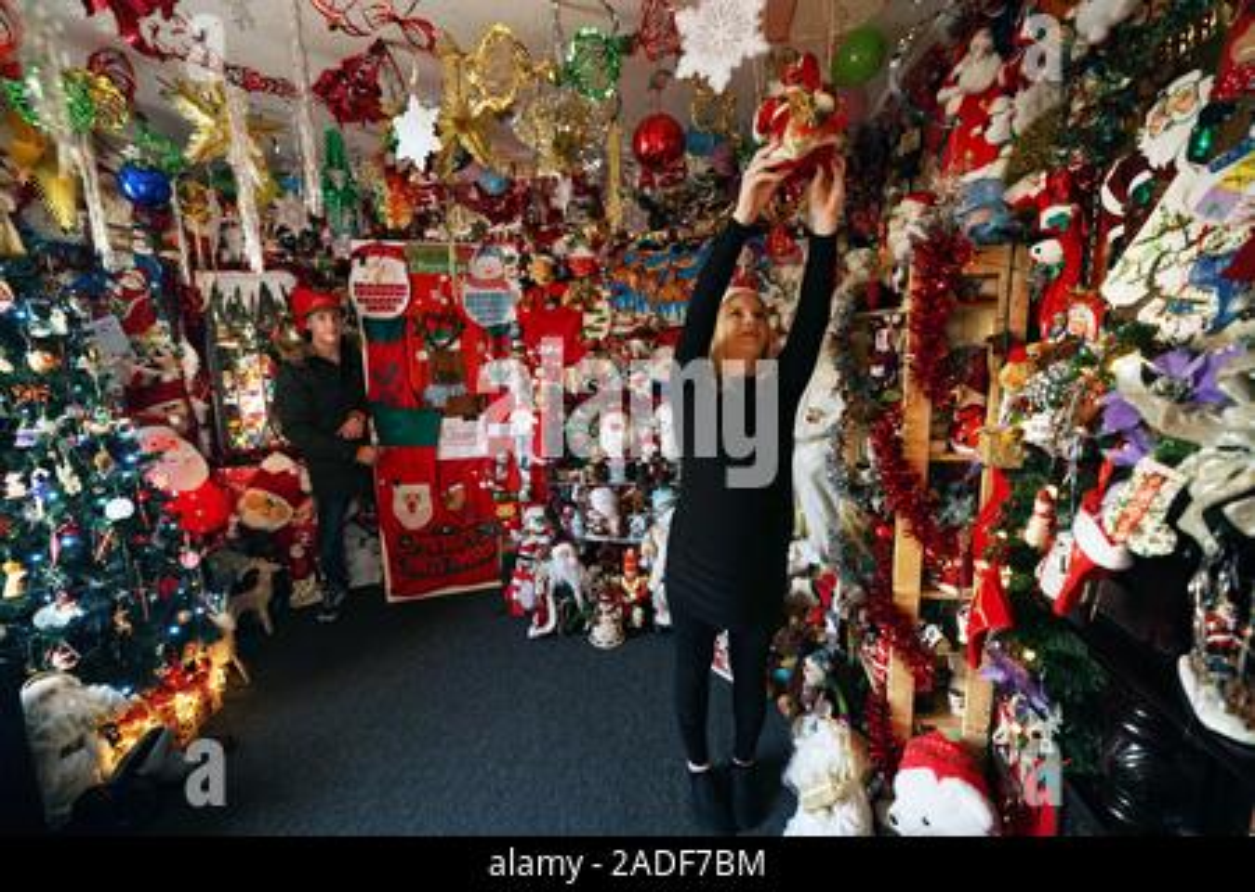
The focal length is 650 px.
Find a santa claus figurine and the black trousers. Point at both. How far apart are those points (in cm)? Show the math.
Santa claus figurine: at (971, 107), depth ≈ 161.4 cm
Black trousers: at (701, 684), depth ≈ 166.1 cm
Gap across the image ≈ 159.8 cm
Depth gap = 166.1 - 161.4 = 4.7 cm
Distance = sqrt(gap across the image^2 + depth gap^2) = sqrt(159.8^2 + 4.7^2) = 159.9 cm
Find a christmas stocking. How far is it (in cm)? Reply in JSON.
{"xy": [988, 578], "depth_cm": 138.6}
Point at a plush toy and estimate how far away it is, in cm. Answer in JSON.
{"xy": [68, 737], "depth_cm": 177.4}
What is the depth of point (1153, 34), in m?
1.229
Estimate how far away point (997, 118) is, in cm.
154.1
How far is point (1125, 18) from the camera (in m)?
1.272
